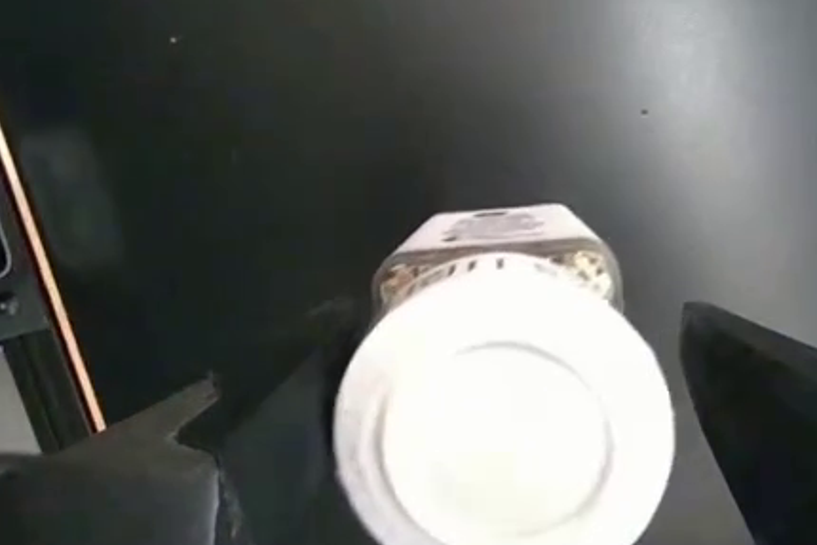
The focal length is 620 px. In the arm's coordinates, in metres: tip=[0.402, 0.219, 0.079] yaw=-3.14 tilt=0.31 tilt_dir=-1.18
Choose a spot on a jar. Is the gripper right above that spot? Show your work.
Jar: pixel (502, 378)
Where the gripper would land: (523, 326)
Error right in the picture ≈ -0.002 m
Error up in the picture ≈ 0.002 m
Picture right, in the arm's axes = (cos(yaw), sin(yaw)) = (cos(-3.14), sin(-3.14)) = (-1.000, -0.002)
Picture up, in the arm's axes = (-sin(yaw), cos(yaw)) = (0.002, -1.000)
Move = error right * picture right + error up * picture up = -0.002 * (-1.000, -0.002) + 0.002 * (0.002, -1.000) = (0.002, -0.002) m
Target = tip + move = (0.402, 0.219) + (0.002, -0.002) = (0.404, 0.217) m
Length of the move = sqrt(0.002^2 + (-0.002)^2) = 0.003 m
Lined up (within 0.02 m)? 0.003 < 0.02, so yes
